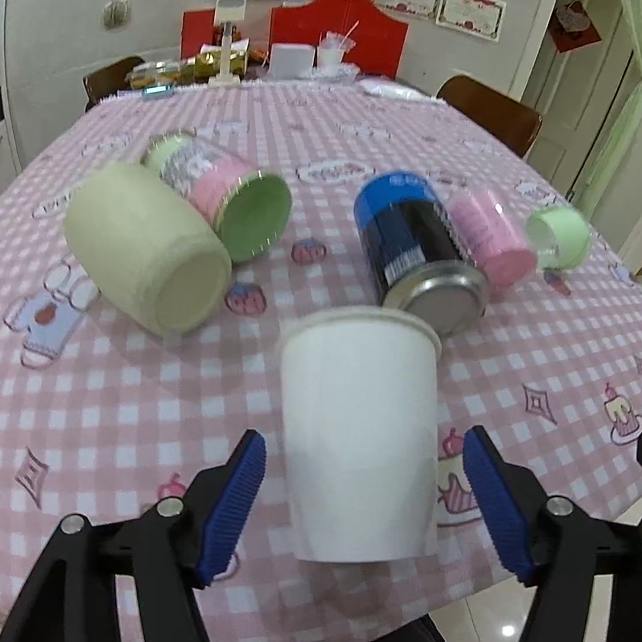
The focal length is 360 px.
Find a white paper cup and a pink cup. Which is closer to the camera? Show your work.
White paper cup: pixel (360, 436), depth ≈ 12.1 cm
Pink cup: pixel (489, 237), depth ≈ 23.9 cm
Compare the depths: 12.1 < 23.9
Closer to the camera: white paper cup
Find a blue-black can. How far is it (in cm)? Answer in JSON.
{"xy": [418, 243], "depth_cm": 18.9}
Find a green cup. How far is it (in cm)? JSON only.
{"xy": [559, 237], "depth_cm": 28.1}
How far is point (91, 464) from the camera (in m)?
0.136
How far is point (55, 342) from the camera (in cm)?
17.1
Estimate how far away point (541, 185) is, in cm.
48.8
